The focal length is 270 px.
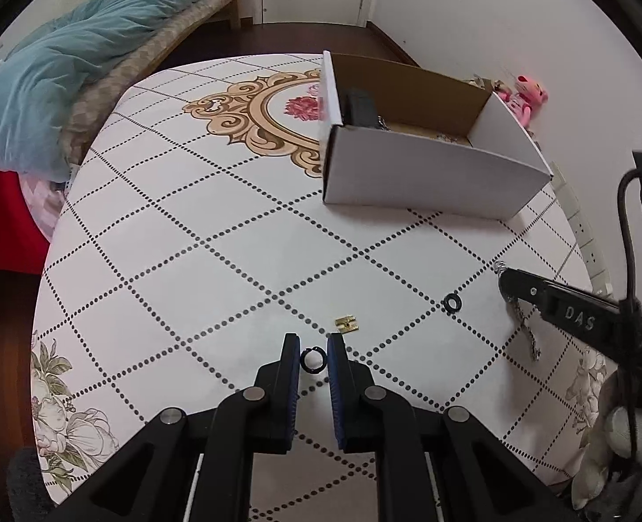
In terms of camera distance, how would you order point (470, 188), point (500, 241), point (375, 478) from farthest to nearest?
point (500, 241)
point (470, 188)
point (375, 478)

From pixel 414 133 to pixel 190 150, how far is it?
219mm

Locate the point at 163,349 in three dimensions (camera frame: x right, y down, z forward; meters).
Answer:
(-0.095, 0.053, 0.139)

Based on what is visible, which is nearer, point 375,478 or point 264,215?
point 375,478

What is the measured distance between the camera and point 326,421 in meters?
0.133

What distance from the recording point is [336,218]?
191mm

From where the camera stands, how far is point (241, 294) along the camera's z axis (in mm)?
160

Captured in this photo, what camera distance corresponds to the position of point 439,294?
0.570 ft

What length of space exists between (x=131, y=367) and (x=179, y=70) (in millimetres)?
396

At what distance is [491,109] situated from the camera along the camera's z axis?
8.22 inches

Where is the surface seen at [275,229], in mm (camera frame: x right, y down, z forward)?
(-31, -22, 182)

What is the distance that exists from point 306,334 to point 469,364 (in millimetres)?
112

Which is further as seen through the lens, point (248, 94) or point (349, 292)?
point (248, 94)

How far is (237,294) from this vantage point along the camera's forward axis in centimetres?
16.0

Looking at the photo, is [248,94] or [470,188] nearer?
[470,188]

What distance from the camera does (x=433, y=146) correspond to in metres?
0.141

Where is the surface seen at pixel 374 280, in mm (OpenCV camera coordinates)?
(35, 12, 173)

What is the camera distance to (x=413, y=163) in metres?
0.156

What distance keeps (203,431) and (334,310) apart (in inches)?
4.42

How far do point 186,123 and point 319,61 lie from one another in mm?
216

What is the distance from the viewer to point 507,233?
0.680 feet

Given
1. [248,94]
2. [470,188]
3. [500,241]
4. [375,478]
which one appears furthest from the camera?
[248,94]

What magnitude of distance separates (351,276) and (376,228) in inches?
1.67
